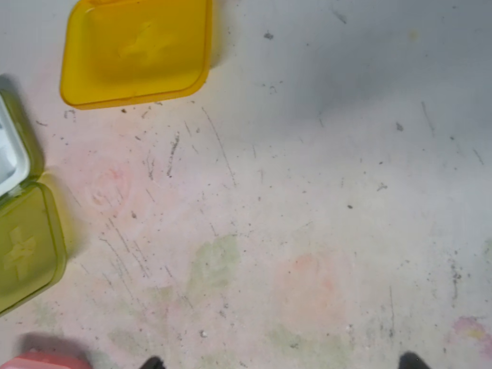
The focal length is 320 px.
With the gripper at the image centre, which of its sides is less likely to bump the yellow-green lid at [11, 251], left or right? Return JSON.
Answer: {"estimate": "right"}
A hand reaching in from which edge of the photo is more likely to knock the yellow-green lid, left or right? Return JSON.
Answer: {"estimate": "left"}
